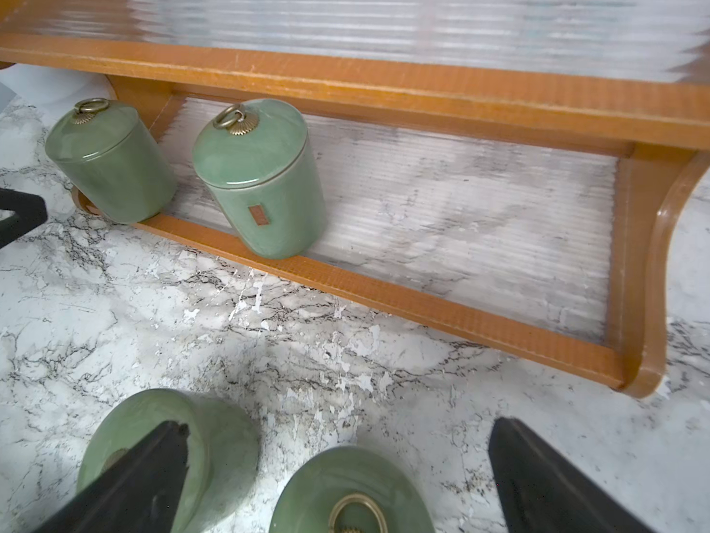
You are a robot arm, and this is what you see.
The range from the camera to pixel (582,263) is 25.6 centimetres.
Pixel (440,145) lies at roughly 31.6 centimetres from the camera.
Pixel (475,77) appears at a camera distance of 13.0 centimetres.
